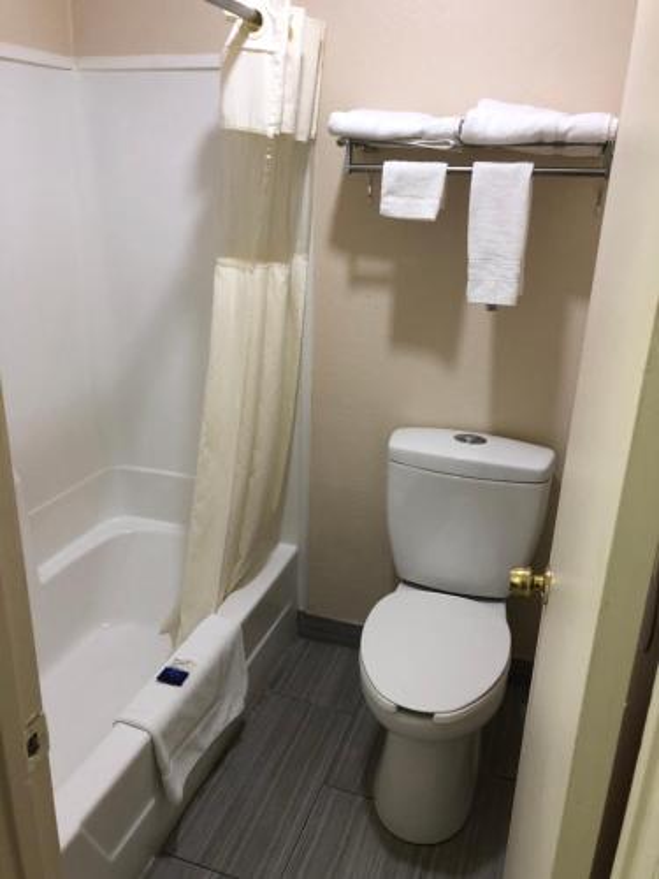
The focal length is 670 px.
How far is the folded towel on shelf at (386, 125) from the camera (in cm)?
165.9
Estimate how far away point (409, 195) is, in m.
1.686
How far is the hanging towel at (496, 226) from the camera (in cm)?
163.2
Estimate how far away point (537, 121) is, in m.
1.557
